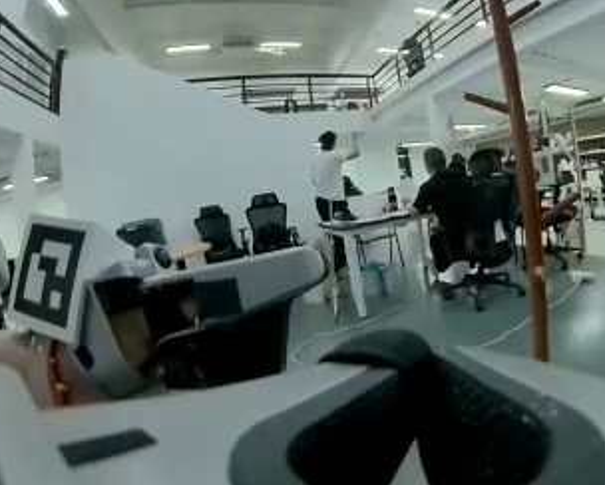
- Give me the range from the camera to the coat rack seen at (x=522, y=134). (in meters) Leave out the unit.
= 0.389
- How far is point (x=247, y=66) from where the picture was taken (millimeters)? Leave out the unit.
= 8248
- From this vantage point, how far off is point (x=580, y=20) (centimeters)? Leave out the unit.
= 142.8
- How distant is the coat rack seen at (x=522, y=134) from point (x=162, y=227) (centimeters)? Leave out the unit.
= 446.9
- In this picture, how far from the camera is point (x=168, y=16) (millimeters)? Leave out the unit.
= 6424
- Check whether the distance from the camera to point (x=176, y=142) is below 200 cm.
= nope
